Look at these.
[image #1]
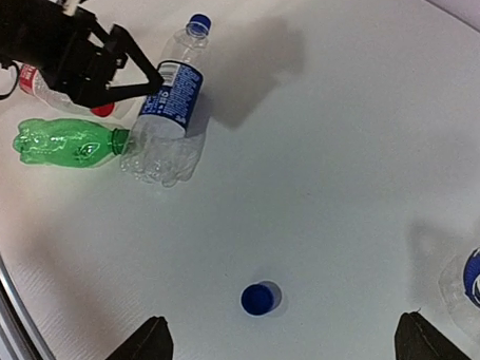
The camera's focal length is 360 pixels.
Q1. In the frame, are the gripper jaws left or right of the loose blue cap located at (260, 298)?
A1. Right.

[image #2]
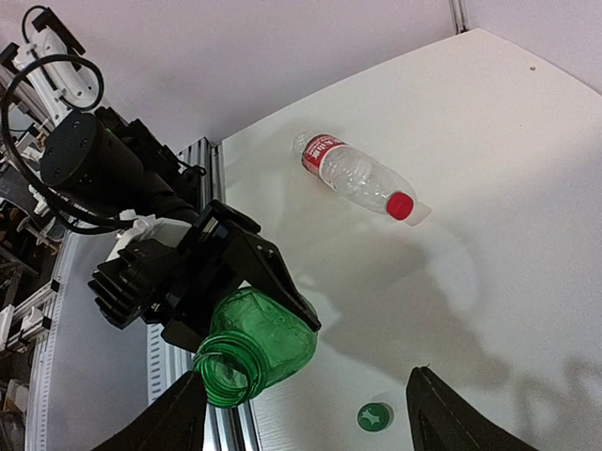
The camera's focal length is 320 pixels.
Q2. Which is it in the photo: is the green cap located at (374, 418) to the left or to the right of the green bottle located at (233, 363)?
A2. Right.

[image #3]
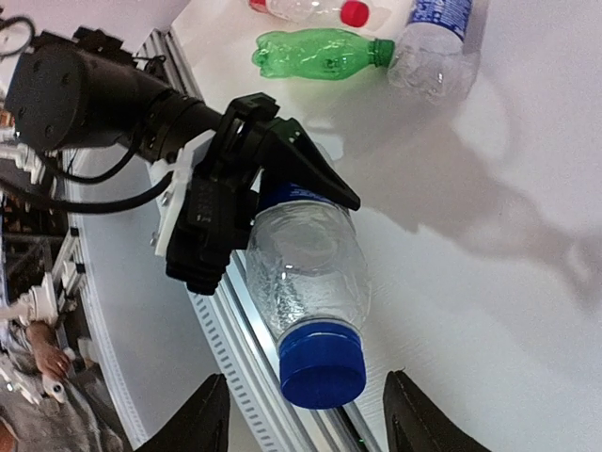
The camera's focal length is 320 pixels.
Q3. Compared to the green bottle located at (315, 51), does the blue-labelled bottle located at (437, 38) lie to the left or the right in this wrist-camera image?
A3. Right.

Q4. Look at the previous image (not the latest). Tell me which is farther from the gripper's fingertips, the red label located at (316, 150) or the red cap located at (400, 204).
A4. The red label.

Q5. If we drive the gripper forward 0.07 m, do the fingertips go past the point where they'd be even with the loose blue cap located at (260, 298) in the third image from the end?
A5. No.

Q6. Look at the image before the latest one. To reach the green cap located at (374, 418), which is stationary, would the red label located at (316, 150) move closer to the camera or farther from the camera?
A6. Closer.

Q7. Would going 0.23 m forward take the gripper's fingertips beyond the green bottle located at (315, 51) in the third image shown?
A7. No.

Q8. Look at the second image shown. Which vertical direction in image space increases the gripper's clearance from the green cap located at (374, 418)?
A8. Up.

